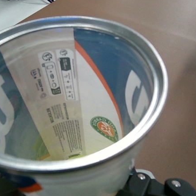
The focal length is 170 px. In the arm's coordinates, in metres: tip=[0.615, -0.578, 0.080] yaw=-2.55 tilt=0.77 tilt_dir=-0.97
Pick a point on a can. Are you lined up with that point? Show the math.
Can: at (57, 101)
Spot straight below the gripper: (82, 183)
Gap right in the picture ≈ -0.018 m
Gap up in the picture ≈ 0.046 m
Picture right, in the arm's axes = (cos(yaw), sin(yaw)) = (cos(-2.55), sin(-2.55)) = (-0.830, -0.558)
Picture up, in the arm's axes = (-sin(yaw), cos(yaw)) = (0.558, -0.830)
Move = gap right · picture right + gap up · picture up = -0.018 · (-0.830, -0.558) + 0.046 · (0.558, -0.830) = (0.041, -0.028) m
New position = tip + move = (0.615, -0.578) + (0.041, -0.028) = (0.656, -0.606) m
Length of the move = √(0.041² + (-0.028)²) = 0.050 m
Lined up (within 0.02 m)? 0.050 ≥ 0.02, so no
